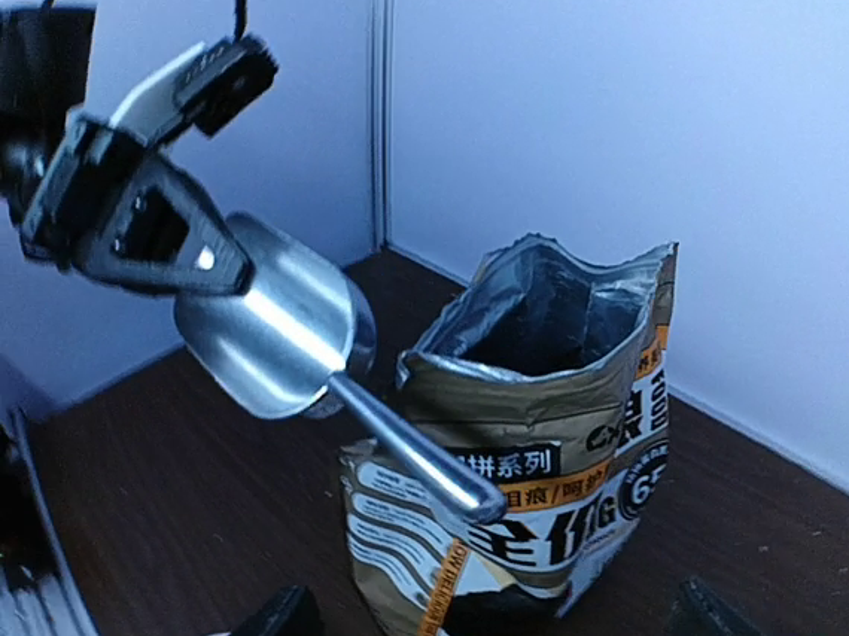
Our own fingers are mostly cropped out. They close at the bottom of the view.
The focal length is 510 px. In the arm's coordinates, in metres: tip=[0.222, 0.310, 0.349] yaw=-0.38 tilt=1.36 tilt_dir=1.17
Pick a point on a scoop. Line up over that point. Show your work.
Scoop: pixel (286, 343)
Where the gripper would land: below the picture
Gap right in the picture ≈ -0.071 m
Gap up in the picture ≈ 0.094 m
Picture right, in the arm's axes = (cos(yaw), sin(yaw)) = (cos(-0.38), sin(-0.38)) = (0.929, -0.371)
Picture up, in the arm's axes = (-sin(yaw), cos(yaw)) = (0.371, 0.929)
Move = gap right × picture right + gap up × picture up = -0.071 × (0.929, -0.371) + 0.094 × (0.371, 0.929) = (-0.031, 0.114) m
Target = tip + move = (0.222, 0.310) + (-0.031, 0.114) = (0.191, 0.424) m
Distance to move = √((-0.031)² + 0.114²) = 0.118 m
Lined up already (within 0.02 m)? 0.118 ≥ 0.02, so no
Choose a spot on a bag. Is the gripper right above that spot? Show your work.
Bag: pixel (533, 380)
Where the gripper would land: below the picture
Gap right in the picture ≈ 0.020 m
Gap up in the picture ≈ 0.108 m
Picture right, in the arm's axes = (cos(yaw), sin(yaw)) = (cos(-0.38), sin(-0.38)) = (0.929, -0.371)
Picture up, in the arm's axes = (-sin(yaw), cos(yaw)) = (0.371, 0.929)
Move = gap right × picture right + gap up × picture up = 0.020 × (0.929, -0.371) + 0.108 × (0.371, 0.929) = (0.059, 0.093) m
Target = tip + move = (0.222, 0.310) + (0.059, 0.093) = (0.281, 0.403) m
Distance to move = √(0.059² + 0.093²) = 0.110 m
Lined up (within 0.02 m)? 0.110 ≥ 0.02, so no
